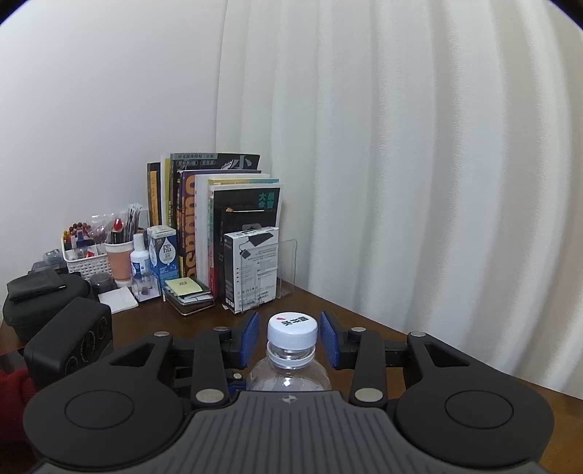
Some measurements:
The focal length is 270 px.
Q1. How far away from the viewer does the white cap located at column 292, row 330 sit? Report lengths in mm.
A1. 128

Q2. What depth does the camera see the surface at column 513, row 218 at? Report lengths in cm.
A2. 32.2

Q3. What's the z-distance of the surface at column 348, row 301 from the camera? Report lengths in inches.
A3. 22.1

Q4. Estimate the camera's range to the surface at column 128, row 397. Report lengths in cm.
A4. 4.9

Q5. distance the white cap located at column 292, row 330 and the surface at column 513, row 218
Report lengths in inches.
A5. 16.1

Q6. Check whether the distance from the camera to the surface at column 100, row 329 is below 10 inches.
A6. Yes.

